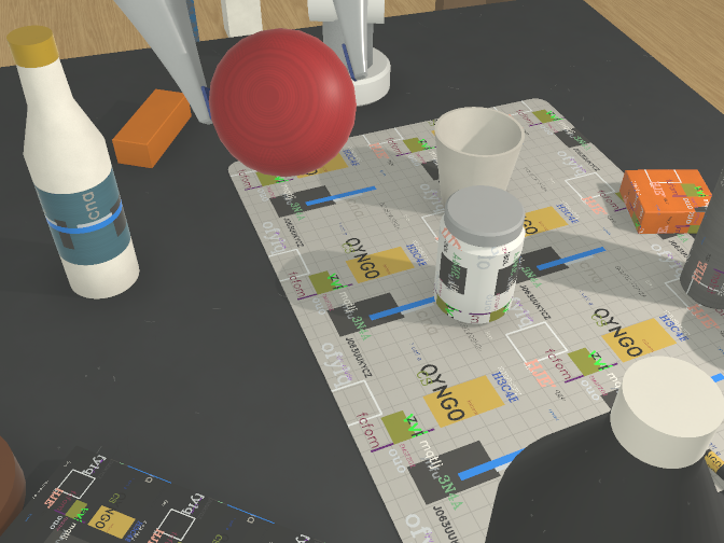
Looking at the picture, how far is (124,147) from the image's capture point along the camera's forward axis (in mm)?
816

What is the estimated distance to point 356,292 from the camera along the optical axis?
692 mm

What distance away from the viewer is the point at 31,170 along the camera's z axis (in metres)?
0.604

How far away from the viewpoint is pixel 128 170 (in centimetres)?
82.5

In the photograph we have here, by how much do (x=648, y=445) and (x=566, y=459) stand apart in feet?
0.131

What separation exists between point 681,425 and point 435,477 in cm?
35.7

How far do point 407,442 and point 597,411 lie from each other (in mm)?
153

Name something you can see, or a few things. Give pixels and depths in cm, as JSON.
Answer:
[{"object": "box", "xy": [665, 200], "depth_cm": 74.6}, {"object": "cup", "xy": [478, 140], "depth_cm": 77.7}]

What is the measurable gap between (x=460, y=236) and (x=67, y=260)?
1.083 feet

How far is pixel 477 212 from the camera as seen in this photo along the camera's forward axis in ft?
2.001

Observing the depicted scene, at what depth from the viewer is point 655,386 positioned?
225mm

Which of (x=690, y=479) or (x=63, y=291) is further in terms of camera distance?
(x=63, y=291)

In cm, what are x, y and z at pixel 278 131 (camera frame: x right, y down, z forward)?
(-3.4, -5.8, 32.1)

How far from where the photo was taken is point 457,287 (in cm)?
63.4

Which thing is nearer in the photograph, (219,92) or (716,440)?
(219,92)

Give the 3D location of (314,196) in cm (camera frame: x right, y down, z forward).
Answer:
(-4.9, -7.7, 79.3)

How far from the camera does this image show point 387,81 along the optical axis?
927mm
